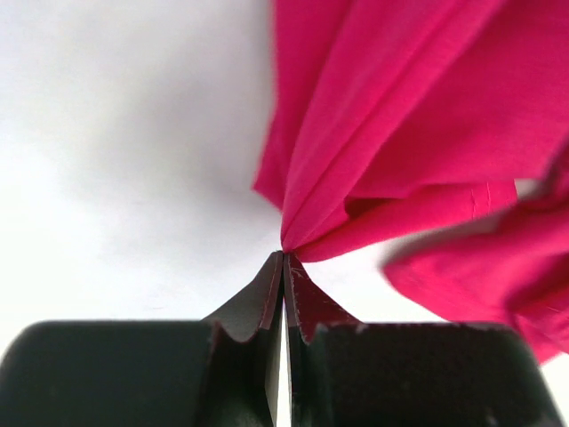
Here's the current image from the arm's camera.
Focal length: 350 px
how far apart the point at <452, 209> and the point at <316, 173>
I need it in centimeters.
6.1
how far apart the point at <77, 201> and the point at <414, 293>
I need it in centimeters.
17.6
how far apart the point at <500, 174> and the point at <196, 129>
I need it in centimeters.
12.9
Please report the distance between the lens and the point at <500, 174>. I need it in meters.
0.141
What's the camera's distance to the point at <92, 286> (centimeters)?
20.0
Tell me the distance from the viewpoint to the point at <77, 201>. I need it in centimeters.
17.4
